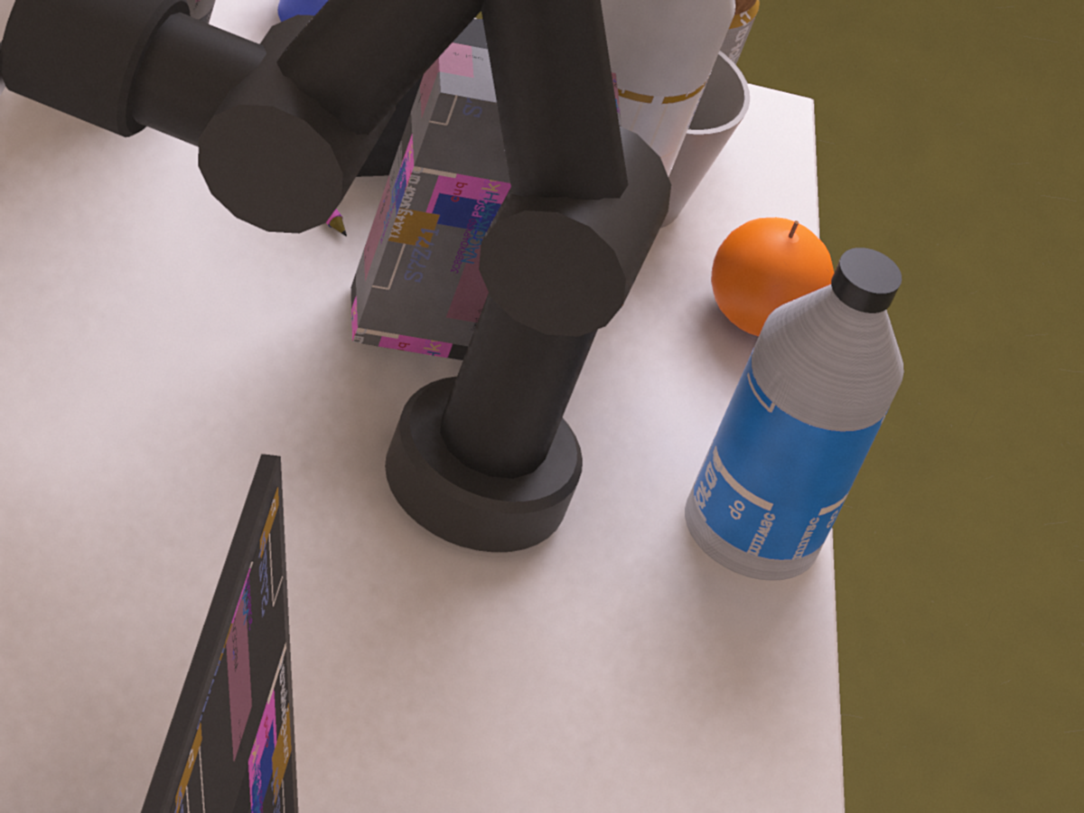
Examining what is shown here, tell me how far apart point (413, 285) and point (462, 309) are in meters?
0.029

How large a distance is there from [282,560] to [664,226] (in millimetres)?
535

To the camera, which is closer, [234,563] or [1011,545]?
[234,563]

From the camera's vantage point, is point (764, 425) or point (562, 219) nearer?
point (562, 219)

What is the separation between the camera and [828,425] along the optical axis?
1.905 meters

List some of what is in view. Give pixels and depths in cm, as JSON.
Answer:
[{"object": "bottle", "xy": [799, 424], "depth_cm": 190.6}]

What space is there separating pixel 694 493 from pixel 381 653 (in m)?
0.197

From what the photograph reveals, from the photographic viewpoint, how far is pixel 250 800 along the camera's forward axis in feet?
5.411

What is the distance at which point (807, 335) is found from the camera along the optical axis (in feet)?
6.215

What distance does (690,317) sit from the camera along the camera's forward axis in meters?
2.099

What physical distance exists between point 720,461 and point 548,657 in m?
0.133

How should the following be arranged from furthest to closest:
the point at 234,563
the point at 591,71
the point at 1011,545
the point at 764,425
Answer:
the point at 1011,545
the point at 764,425
the point at 591,71
the point at 234,563

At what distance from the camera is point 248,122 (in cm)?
179.2

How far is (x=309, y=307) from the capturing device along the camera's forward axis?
2.023m

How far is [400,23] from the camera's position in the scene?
5.787 ft

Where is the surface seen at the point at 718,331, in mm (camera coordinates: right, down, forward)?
(90, -38, 2097)

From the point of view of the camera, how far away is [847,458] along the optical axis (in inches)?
75.84

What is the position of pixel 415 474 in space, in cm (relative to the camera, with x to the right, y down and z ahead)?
(-5.9, 3.2, 192.0)
